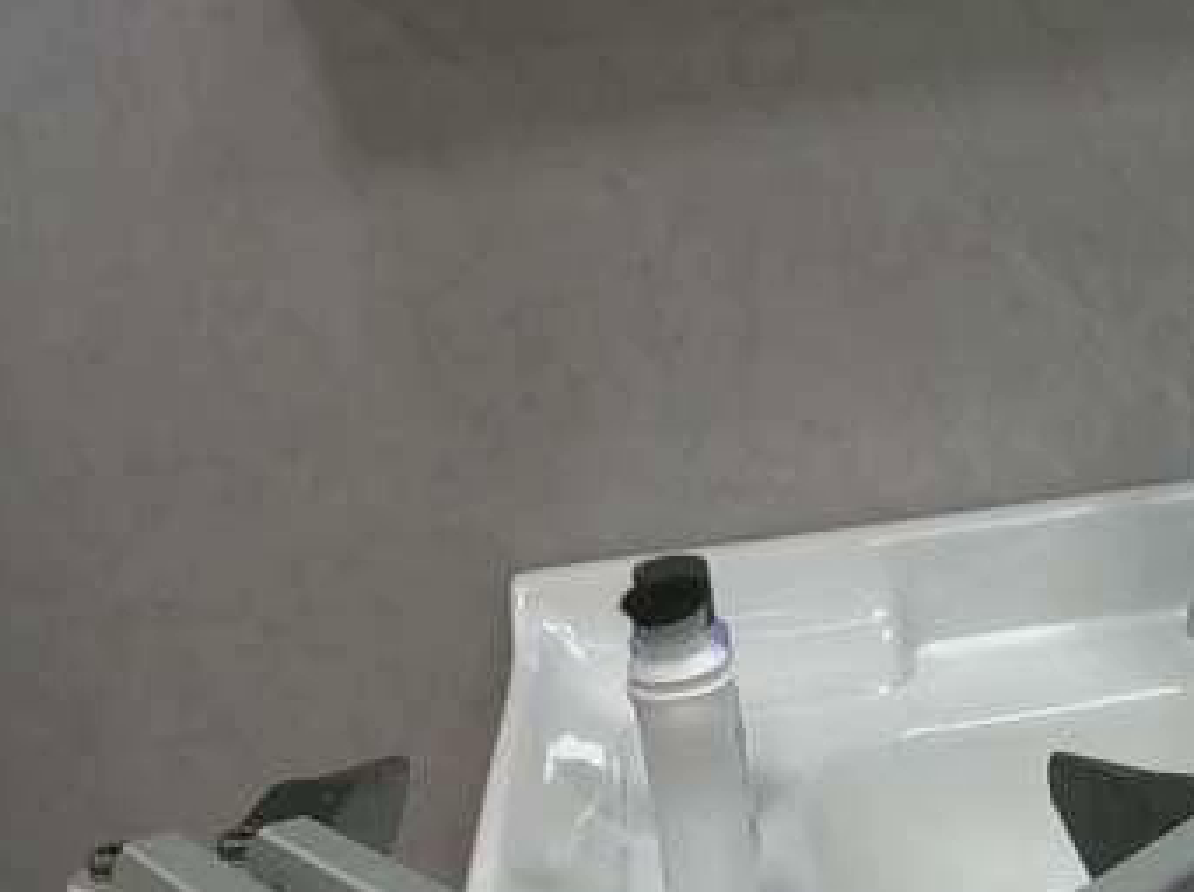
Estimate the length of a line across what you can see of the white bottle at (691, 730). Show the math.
Actual size ≈ 3.6 cm
Edge pixels: (642, 738), (739, 723)
Apparent size = √((739 - 642)² + (738 - 723)²) = 98 px
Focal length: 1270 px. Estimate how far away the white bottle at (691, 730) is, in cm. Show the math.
Depth = focal length × actual size / apparent size = 1270 × 3.6 / 98 = 46.7 cm
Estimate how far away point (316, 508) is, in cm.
70.8
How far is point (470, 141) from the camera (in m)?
0.666
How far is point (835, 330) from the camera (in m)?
0.700
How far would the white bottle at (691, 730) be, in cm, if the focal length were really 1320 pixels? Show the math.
Depth = focal length × actual size / apparent size = 1320 × 3.6 / 98 = 48.5 cm
